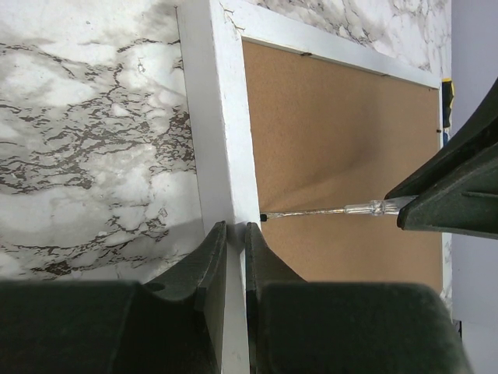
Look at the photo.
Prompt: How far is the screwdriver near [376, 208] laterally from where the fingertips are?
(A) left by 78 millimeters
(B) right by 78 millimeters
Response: B

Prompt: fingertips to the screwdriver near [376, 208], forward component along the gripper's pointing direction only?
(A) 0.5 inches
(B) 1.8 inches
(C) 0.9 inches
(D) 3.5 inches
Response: C

